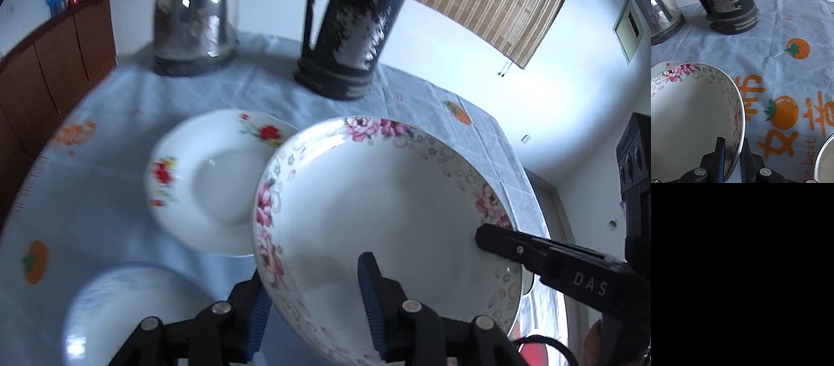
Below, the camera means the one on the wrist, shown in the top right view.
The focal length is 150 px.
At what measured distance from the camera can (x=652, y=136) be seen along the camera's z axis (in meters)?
0.17

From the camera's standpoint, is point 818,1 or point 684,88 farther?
point 818,1

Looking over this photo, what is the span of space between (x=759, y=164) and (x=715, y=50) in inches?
11.83

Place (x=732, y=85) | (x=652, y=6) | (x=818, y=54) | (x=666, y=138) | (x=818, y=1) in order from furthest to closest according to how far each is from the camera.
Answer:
(x=818, y=1) > (x=652, y=6) > (x=818, y=54) > (x=666, y=138) > (x=732, y=85)

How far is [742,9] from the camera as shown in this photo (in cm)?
30.8

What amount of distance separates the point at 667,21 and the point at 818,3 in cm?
48.0

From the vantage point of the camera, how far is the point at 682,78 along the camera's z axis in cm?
17.6

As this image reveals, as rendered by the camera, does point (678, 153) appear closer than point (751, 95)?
Yes

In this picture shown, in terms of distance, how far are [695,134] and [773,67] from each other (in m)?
0.19

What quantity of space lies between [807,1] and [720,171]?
1.706 feet

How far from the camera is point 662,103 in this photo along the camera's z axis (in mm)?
179

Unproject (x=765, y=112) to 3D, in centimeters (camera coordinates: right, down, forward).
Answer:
(3.8, 3.4, 24.2)

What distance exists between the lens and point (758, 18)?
0.36m

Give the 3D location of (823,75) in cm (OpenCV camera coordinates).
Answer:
(15.4, -3.2, 25.7)

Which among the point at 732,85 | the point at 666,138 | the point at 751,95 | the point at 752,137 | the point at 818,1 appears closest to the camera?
the point at 732,85

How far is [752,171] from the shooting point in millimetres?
77

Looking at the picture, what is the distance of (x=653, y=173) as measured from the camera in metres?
0.14

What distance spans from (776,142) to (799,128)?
0.04 metres

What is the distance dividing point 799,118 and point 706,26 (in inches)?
13.83

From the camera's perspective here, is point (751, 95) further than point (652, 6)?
No

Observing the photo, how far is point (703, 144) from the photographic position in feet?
0.48

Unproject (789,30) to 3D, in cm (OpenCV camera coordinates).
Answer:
(11.4, -14.8, 33.4)

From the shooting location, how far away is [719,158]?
9.0cm
